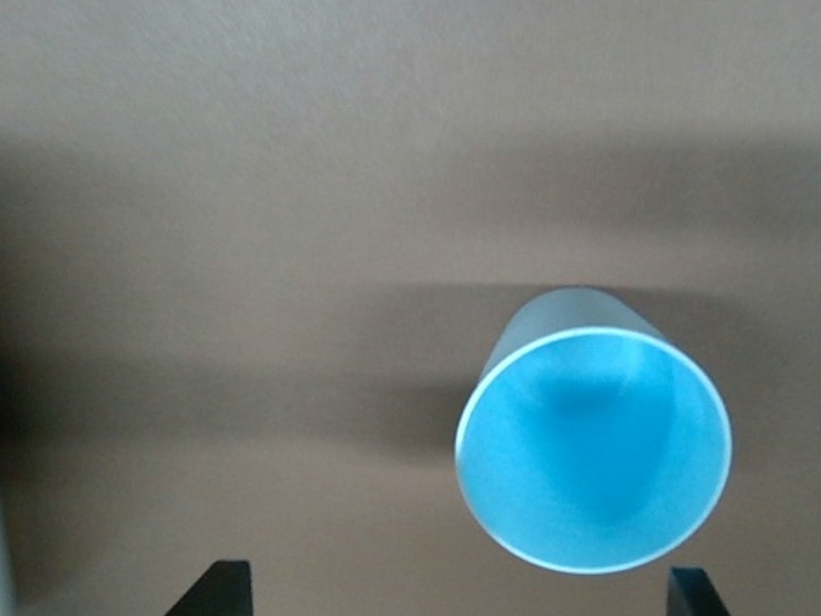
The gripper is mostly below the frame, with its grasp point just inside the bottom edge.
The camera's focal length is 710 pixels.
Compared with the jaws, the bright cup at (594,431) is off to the right.
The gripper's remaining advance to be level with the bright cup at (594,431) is 10.8 centimeters.
